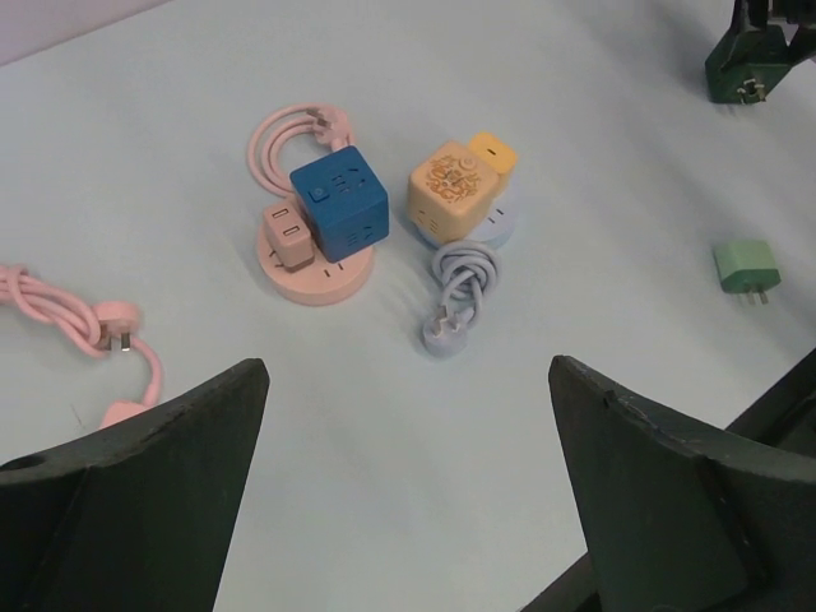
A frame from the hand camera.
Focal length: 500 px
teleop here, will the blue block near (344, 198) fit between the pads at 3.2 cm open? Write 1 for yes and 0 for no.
0

